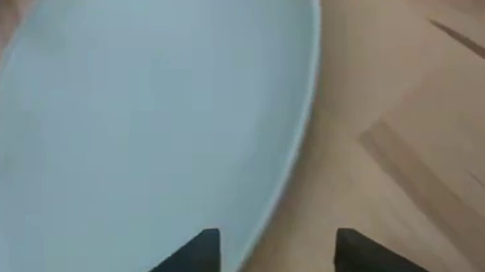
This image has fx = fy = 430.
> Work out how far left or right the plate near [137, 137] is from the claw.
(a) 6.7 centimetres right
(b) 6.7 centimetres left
b
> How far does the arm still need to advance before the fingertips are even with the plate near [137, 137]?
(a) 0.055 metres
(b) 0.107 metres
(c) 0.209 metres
b
